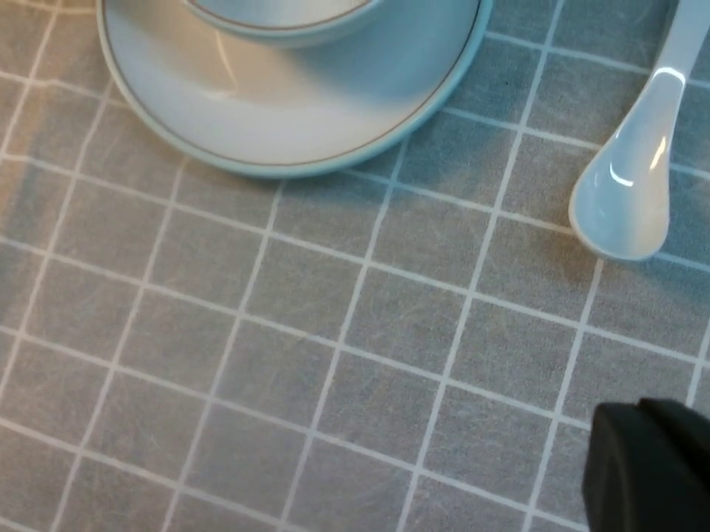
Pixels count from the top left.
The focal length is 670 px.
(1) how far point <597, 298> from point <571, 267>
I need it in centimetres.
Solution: 1.7 cm
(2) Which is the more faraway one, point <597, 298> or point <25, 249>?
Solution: Point <25, 249>
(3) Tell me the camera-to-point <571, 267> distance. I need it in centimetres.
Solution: 28.6 cm
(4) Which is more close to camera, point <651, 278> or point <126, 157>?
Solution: Point <651, 278>
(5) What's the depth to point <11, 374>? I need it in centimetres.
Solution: 32.3 cm
